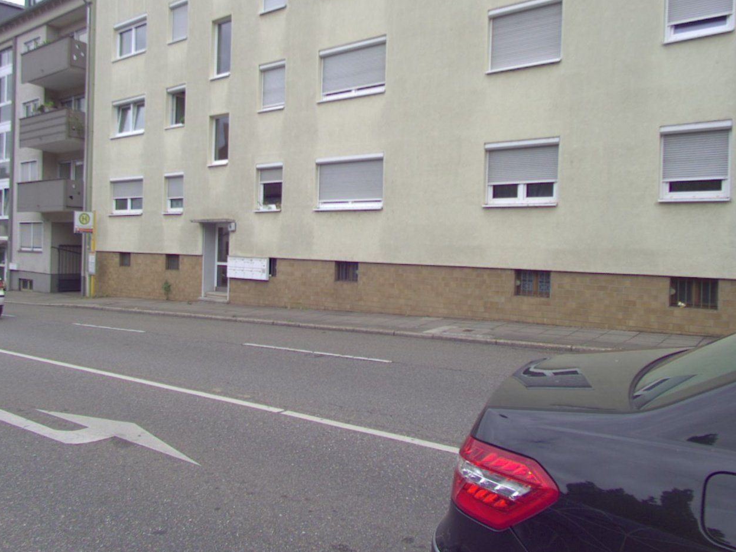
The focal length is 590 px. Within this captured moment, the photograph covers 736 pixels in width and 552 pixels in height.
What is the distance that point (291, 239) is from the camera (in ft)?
54.6

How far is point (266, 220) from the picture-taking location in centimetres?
1714

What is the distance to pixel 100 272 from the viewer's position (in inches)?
881

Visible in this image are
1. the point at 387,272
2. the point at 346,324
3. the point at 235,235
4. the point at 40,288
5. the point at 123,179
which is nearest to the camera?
the point at 346,324

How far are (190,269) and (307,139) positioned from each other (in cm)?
633

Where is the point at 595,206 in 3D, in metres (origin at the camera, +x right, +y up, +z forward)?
(4.48, 1.35, 12.04)

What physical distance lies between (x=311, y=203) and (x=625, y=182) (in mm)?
7873

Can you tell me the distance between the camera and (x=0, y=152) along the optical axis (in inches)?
1123

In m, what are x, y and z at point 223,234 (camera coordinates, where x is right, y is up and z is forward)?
(-4.97, 1.38, 19.88)

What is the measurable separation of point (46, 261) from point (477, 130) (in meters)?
20.2

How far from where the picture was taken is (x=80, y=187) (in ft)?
74.8

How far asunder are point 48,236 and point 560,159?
21.8m

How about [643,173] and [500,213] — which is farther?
[500,213]

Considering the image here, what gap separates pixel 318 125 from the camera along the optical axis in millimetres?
15991

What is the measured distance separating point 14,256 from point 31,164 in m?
4.36

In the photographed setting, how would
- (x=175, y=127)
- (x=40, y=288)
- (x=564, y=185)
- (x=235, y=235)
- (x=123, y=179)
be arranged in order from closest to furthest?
(x=564, y=185), (x=235, y=235), (x=175, y=127), (x=123, y=179), (x=40, y=288)

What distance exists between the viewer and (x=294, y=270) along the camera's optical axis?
16.6 metres

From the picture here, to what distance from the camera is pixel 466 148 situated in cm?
1354

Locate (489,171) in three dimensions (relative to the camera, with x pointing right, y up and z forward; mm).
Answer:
(2717, 2274, 13374)

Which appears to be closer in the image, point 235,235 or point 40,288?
point 235,235

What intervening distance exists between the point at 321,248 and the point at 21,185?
1620cm

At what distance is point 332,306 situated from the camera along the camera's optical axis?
1589 cm

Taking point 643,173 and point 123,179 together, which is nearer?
point 643,173
